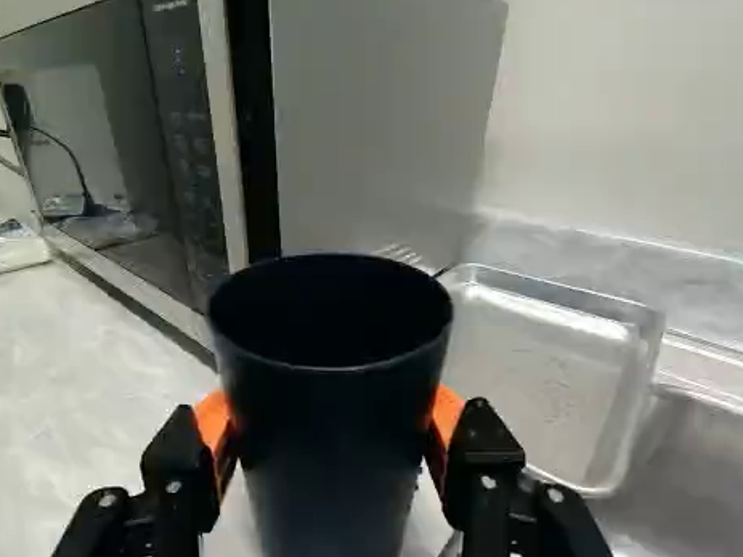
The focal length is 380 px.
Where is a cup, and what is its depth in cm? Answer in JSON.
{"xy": [329, 341], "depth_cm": 17.9}
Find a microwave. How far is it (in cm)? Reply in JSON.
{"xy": [236, 90], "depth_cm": 20.5}
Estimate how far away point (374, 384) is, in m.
0.101
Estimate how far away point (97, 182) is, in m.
0.366
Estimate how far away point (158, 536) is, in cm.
10.3
